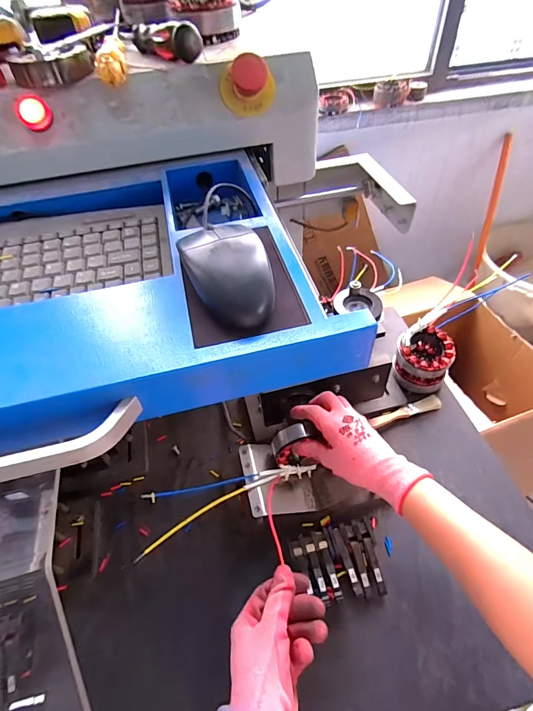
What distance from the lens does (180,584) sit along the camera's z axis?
1.610 ft

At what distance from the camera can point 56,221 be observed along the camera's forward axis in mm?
388

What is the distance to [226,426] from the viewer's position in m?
0.630

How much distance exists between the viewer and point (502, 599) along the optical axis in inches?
11.86

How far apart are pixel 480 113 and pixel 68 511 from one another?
1.465 meters

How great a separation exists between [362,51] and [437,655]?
1.493m

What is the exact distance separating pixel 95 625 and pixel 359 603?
1.068ft

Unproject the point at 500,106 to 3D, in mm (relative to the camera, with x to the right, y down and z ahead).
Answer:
(702, -745, 1135)

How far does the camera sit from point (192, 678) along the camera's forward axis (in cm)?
44.3

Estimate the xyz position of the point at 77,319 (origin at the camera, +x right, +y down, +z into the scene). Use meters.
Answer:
(-0.156, -0.029, 0.312)

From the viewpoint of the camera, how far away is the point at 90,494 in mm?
551

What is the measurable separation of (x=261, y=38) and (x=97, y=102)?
112.8 centimetres

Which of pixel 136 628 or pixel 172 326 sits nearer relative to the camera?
pixel 172 326

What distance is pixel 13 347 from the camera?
0.290 meters

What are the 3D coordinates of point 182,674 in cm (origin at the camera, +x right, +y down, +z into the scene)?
(-9.9, 37.4, 44.5)

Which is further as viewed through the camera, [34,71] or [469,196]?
[469,196]

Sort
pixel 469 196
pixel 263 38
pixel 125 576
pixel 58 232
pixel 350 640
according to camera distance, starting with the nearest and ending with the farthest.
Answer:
pixel 58 232 < pixel 350 640 < pixel 125 576 < pixel 263 38 < pixel 469 196

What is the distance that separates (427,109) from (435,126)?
0.064 m

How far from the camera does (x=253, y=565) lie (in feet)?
1.631

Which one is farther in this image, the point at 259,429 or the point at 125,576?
the point at 259,429

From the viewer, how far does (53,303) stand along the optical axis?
1.048 ft

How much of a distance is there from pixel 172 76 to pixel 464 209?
128.5 cm

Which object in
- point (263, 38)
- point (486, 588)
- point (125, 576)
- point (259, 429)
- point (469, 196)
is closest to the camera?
point (486, 588)
